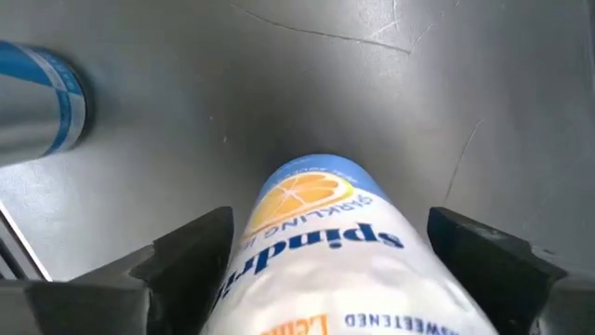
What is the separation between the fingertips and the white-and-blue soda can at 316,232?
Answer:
38 mm.
